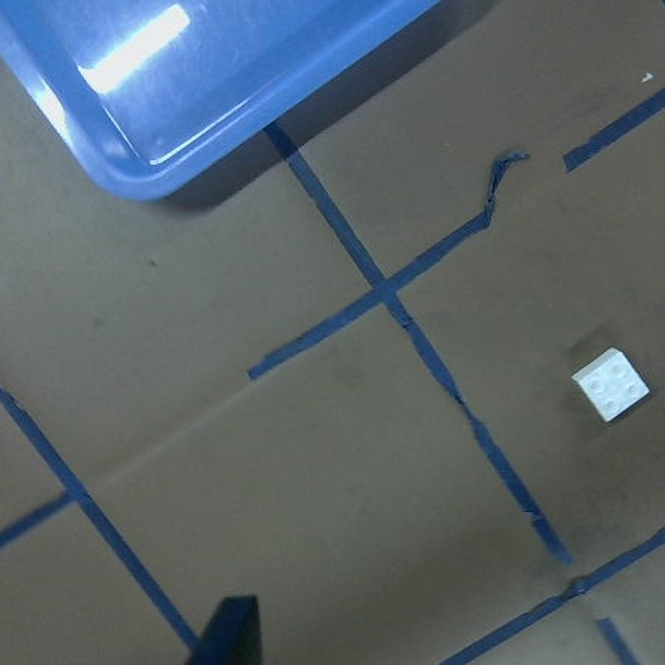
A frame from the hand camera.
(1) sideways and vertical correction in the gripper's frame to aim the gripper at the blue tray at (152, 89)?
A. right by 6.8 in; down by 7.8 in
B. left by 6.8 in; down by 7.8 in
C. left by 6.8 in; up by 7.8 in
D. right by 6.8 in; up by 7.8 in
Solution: C
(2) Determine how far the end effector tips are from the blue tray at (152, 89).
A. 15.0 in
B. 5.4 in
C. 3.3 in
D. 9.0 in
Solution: A
